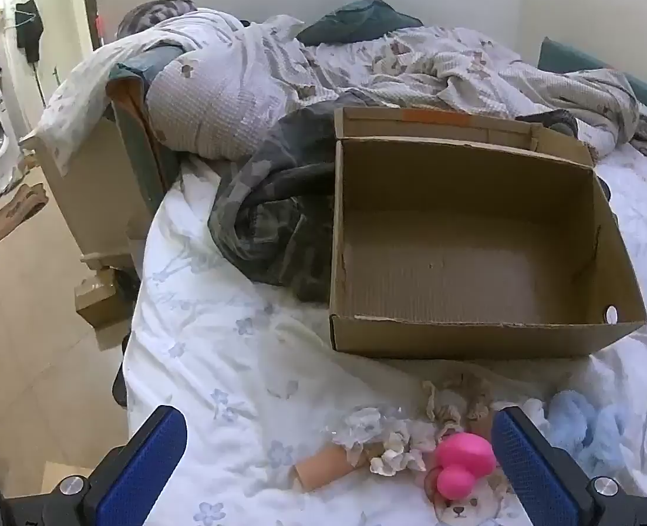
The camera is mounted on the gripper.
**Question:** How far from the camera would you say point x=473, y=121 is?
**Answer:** 19 inches

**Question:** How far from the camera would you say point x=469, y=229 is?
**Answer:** 16 inches

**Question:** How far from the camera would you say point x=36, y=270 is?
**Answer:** 46 inches

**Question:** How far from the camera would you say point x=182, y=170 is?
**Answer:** 23 inches

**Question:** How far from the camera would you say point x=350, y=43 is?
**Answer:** 53 inches

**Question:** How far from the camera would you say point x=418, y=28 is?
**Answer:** 52 inches

